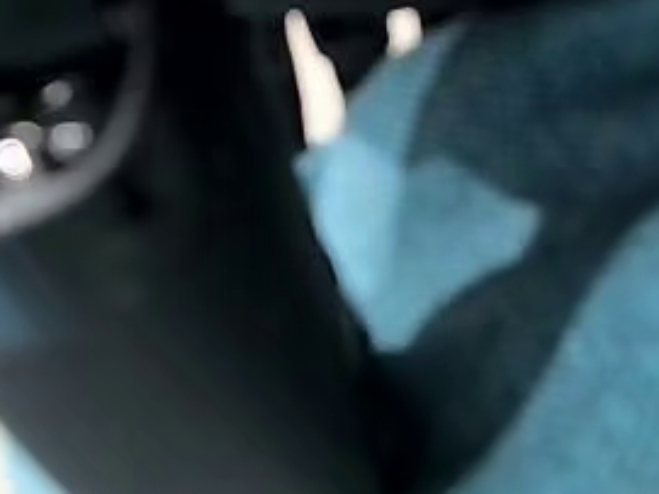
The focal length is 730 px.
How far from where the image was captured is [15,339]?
0.218 feet

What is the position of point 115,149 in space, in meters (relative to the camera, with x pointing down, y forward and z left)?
(-0.008, 0.059, 0.016)

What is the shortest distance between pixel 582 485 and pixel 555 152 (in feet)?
0.128

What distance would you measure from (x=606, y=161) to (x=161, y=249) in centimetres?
5.1

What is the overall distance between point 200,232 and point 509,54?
0.042 m

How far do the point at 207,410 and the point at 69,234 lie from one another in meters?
0.023

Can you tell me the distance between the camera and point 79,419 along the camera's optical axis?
0.241ft

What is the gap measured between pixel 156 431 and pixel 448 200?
4.1 centimetres

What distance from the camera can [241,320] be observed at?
0.232 ft

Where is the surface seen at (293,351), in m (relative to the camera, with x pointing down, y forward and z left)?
(0.010, 0.075, 0.003)

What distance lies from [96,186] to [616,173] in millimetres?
57

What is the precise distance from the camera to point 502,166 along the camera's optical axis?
0.285 ft

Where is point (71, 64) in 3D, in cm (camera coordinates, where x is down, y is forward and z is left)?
(-1.5, 6.3, 2.1)

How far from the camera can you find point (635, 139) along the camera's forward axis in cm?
8.3

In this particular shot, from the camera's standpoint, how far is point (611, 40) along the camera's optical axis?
0.080 m

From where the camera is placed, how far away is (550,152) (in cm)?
8.4

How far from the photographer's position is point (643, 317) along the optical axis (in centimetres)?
8.1

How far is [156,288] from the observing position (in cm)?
6.5
